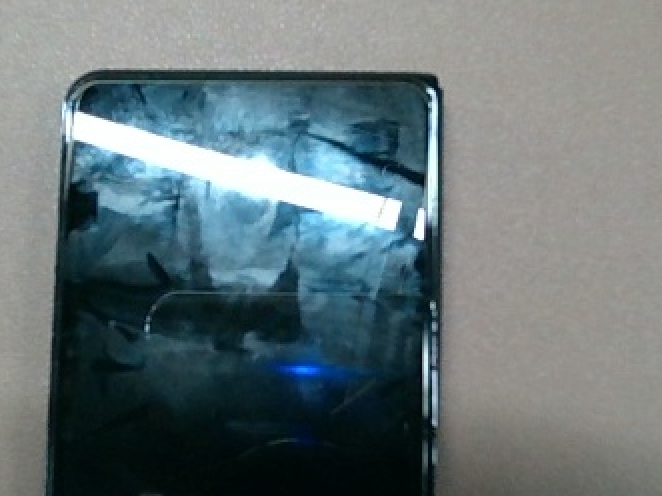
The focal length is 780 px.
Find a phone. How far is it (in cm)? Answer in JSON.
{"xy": [245, 419], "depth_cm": 14.0}
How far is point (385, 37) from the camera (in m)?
0.155
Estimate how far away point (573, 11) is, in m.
0.154
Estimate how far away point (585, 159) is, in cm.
15.2
